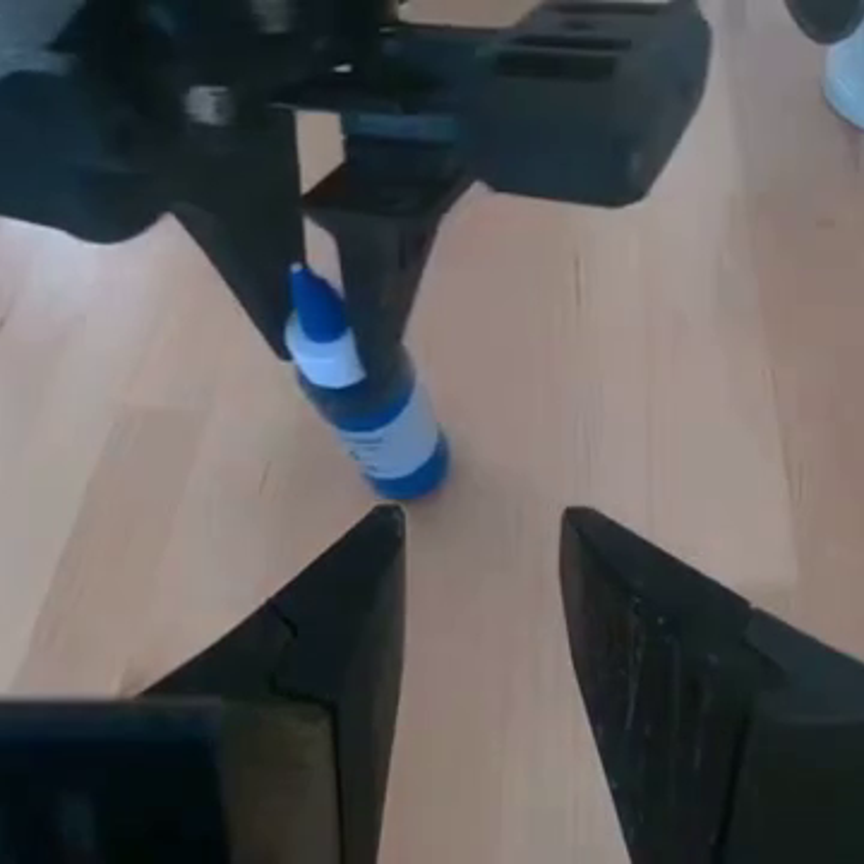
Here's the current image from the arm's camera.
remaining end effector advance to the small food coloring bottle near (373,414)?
13.7 centimeters

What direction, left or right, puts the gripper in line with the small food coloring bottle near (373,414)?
left

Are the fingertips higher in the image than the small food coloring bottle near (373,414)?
no

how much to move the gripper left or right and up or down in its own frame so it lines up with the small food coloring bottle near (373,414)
2.2 centimeters left, 2.6 centimeters down

